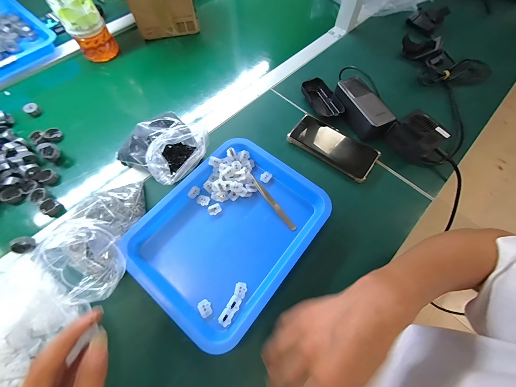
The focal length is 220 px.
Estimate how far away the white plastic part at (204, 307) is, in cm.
31.7
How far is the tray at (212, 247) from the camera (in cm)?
36.0
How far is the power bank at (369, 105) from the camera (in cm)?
45.0
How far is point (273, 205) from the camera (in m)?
0.373
